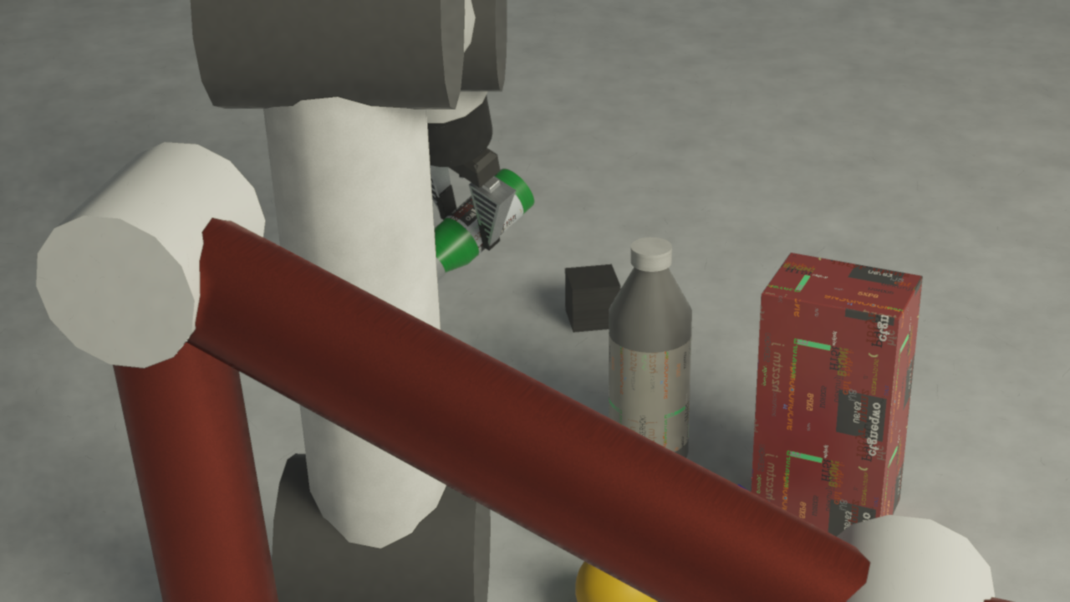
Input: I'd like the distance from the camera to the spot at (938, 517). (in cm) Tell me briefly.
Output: It's roughly 121.1 centimeters from the lens.
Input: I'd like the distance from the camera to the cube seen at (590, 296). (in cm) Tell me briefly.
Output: It's roughly 144.8 centimeters from the lens.
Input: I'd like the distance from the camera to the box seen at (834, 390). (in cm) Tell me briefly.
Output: It's roughly 113.3 centimeters from the lens.
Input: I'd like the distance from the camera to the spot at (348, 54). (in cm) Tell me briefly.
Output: It's roughly 76.9 centimeters from the lens.
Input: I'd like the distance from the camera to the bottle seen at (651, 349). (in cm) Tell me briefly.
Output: It's roughly 121.7 centimeters from the lens.
